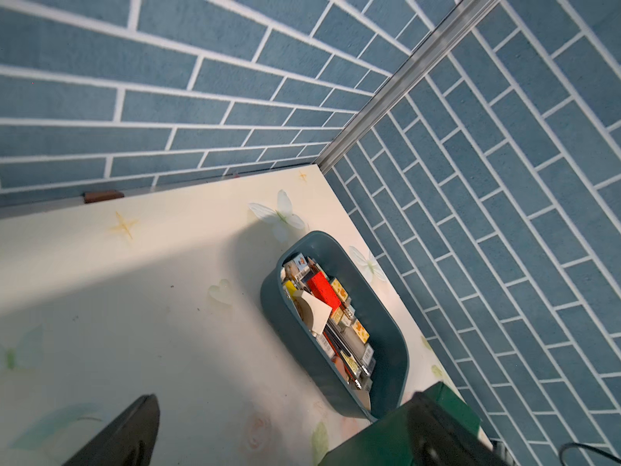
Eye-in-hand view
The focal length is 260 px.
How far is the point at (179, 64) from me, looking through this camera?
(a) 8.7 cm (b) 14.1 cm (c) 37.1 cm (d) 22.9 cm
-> (d)
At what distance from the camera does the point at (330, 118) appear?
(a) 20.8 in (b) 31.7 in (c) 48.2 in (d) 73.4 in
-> (a)
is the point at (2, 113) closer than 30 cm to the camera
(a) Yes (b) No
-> (a)
